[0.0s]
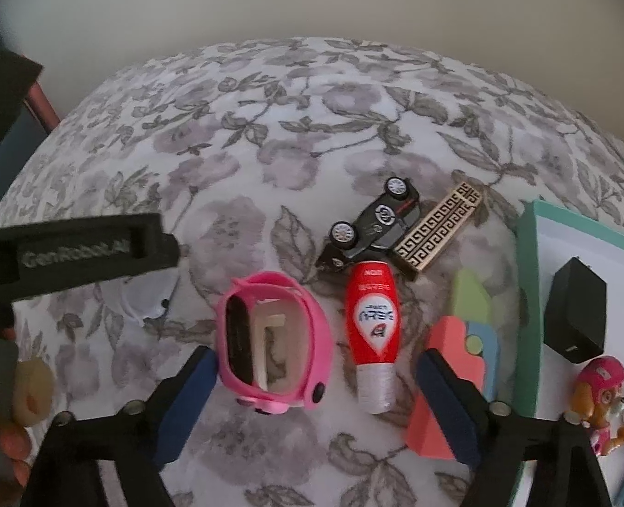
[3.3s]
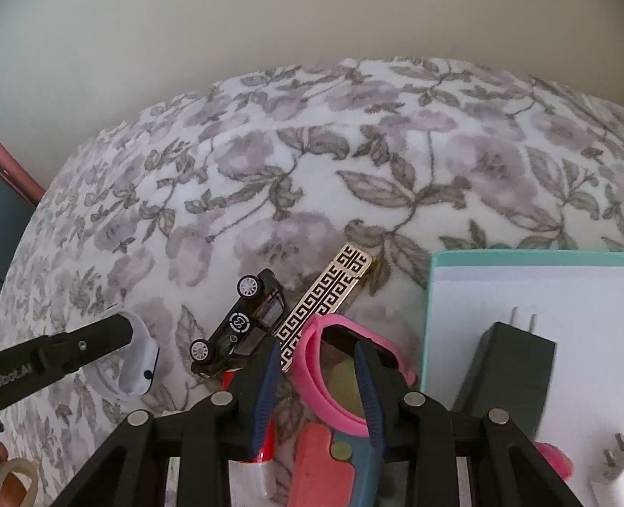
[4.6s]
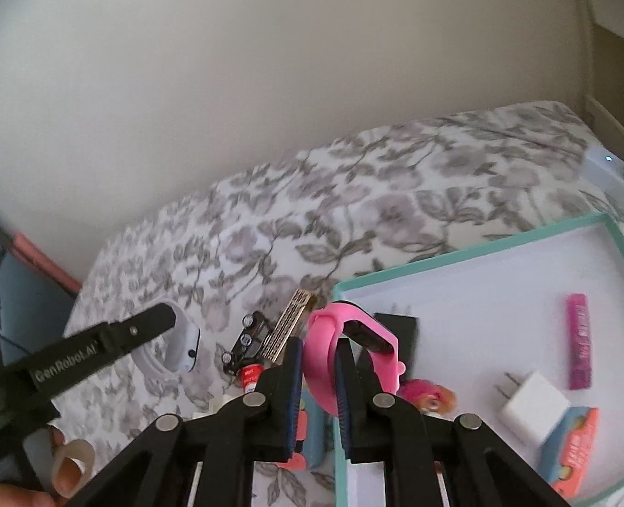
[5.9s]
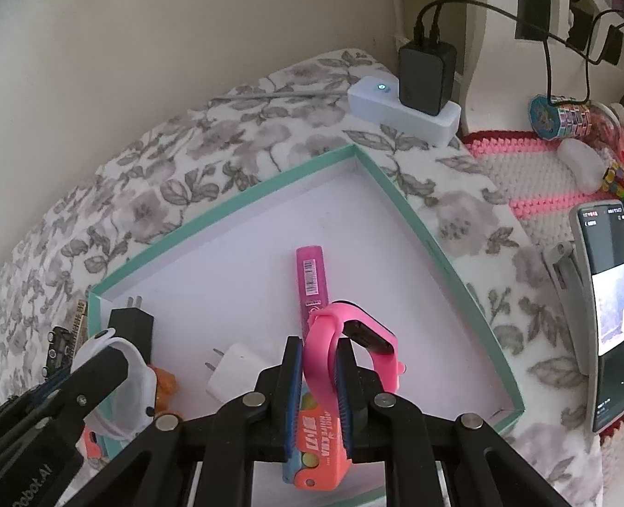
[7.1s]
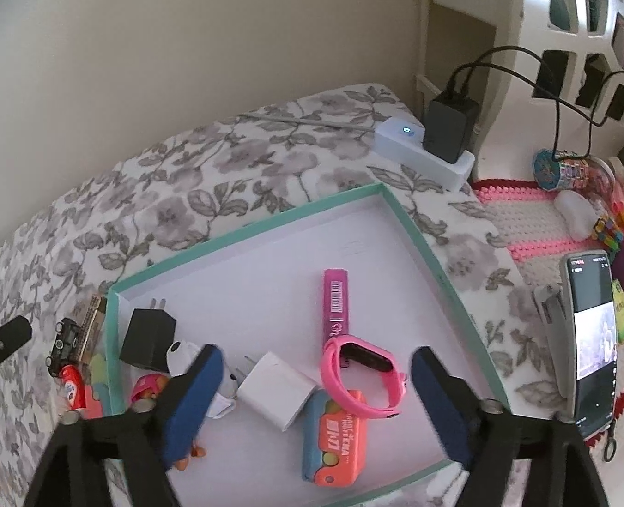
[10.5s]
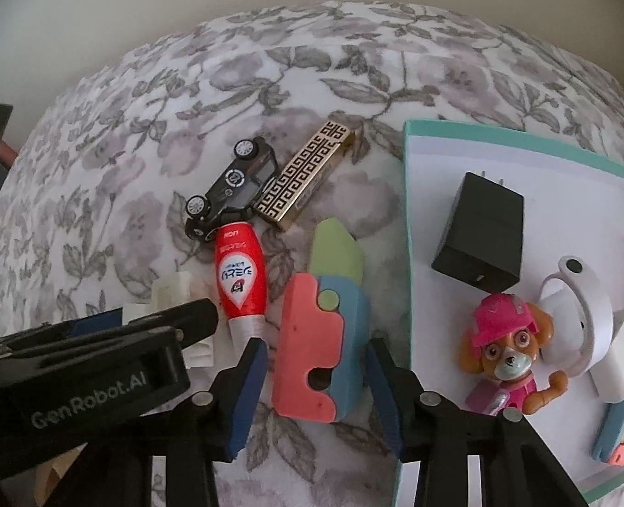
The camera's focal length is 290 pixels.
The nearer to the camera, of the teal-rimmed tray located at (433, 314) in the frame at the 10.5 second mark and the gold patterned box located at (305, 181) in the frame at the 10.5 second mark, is the teal-rimmed tray.
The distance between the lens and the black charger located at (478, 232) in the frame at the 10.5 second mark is 5in.
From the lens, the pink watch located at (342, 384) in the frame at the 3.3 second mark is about 5in away.
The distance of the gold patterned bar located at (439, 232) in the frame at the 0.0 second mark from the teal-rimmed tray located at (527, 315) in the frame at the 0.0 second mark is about 3in.
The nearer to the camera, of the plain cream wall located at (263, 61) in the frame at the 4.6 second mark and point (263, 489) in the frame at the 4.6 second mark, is point (263, 489) in the frame at the 4.6 second mark.
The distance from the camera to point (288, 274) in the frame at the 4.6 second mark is 13in.
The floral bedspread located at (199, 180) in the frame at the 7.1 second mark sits 13in from the camera.
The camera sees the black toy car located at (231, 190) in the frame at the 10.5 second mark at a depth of 6in.
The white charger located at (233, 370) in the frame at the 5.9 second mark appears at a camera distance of 6in.
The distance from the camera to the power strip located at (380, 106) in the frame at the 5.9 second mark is 10in.
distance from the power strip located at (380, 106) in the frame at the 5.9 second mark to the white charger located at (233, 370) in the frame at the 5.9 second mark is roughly 10in
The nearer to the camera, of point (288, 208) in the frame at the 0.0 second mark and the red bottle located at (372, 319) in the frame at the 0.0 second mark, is the red bottle located at (372, 319) in the frame at the 0.0 second mark.
